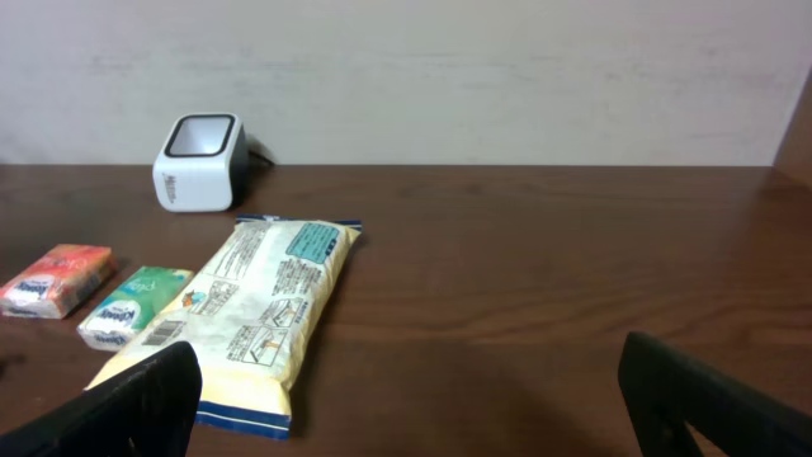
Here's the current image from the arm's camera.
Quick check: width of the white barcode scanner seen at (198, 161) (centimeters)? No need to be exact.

10

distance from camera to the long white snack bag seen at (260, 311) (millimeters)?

291

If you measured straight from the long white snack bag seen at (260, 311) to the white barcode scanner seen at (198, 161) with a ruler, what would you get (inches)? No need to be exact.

10

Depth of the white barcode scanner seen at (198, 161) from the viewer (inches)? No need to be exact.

18

